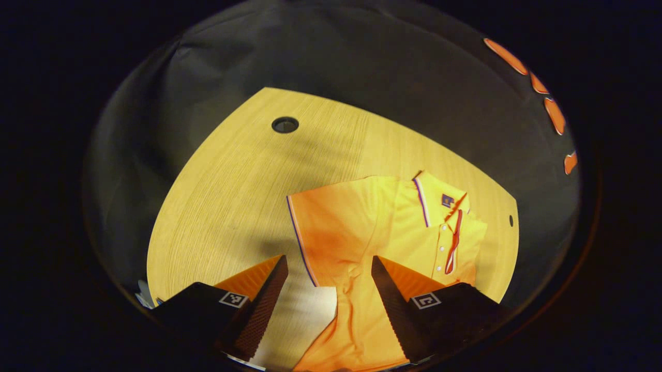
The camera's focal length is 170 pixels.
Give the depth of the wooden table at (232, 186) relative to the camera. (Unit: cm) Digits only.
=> 24
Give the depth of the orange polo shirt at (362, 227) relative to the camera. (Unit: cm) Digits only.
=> 25
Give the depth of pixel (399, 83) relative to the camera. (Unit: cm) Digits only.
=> 28
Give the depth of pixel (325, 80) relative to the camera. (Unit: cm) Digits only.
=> 34
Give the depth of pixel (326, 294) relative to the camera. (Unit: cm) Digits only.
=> 19
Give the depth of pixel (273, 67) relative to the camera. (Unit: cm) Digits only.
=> 31
